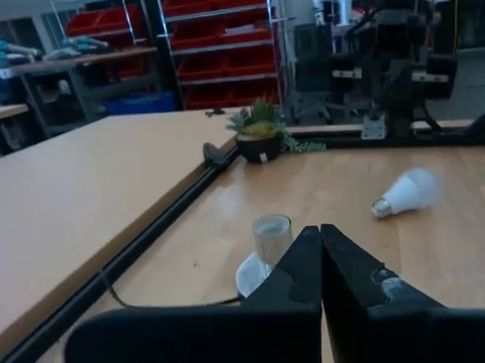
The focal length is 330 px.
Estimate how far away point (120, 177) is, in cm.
68.4
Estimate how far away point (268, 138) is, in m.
0.675
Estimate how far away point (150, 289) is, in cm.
37.6
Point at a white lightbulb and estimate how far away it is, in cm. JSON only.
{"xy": [412, 193], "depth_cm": 44.9}
